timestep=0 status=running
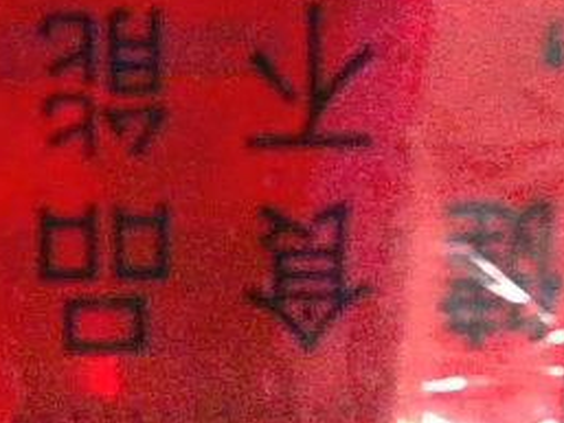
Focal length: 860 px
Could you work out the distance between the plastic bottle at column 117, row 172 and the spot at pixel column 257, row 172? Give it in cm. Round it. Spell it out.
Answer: one centimetre
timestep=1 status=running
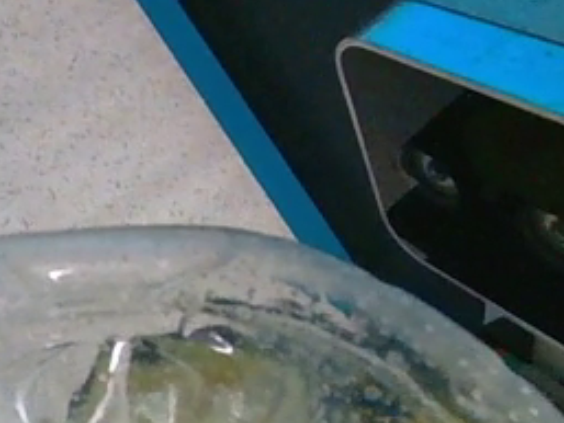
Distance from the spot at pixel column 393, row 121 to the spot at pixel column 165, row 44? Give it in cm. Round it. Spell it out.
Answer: fifty-six centimetres
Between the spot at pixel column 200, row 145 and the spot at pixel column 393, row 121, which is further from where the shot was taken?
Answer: the spot at pixel column 200, row 145
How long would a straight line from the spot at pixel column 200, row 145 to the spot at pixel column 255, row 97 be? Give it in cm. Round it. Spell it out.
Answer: eleven centimetres
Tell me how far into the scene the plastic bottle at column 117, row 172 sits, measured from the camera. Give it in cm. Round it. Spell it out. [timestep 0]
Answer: six centimetres
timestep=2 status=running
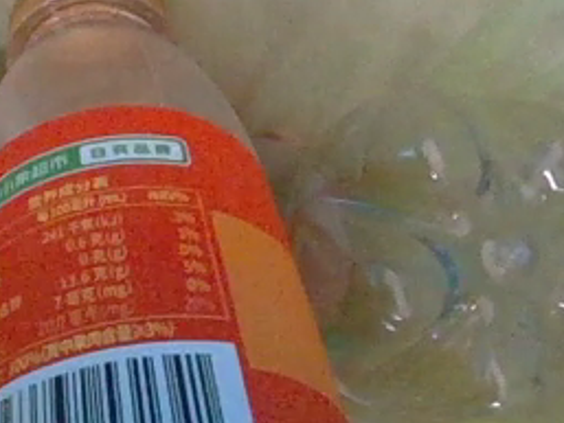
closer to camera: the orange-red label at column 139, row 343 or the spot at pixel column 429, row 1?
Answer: the orange-red label at column 139, row 343
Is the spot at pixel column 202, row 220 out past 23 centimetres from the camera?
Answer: no
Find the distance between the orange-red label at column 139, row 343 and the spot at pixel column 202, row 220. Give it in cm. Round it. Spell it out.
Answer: two centimetres
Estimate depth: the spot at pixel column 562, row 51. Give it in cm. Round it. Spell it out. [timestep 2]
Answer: sixteen centimetres
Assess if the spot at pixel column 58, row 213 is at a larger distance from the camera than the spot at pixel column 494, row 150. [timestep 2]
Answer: no
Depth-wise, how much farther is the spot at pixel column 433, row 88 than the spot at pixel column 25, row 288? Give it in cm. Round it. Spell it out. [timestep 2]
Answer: seven centimetres
